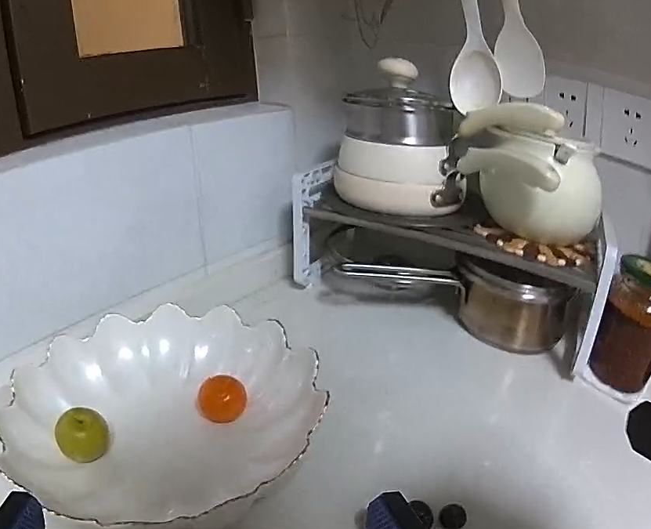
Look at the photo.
Operator: What's the z-distance of pixel [147, 280] from the camera?
Robot: 539 millimetres
Operator: What is the depth value of pixel [368, 349]?
Robot: 559 millimetres
Operator: Which one is more in the foreground, pixel [587, 302] or pixel [498, 149]?
Robot: Pixel [498, 149]
Operator: Range to pixel [482, 288]?
Robot: 563 millimetres
Operator: What's the distance to pixel [122, 105] from the camera position?
Robot: 525 millimetres
Operator: Estimate the camera's range to pixel [105, 168].
Robot: 459 millimetres
Operator: What's the straight distance from pixel [482, 288] over to pixel [105, 168]?
Robot: 443 millimetres
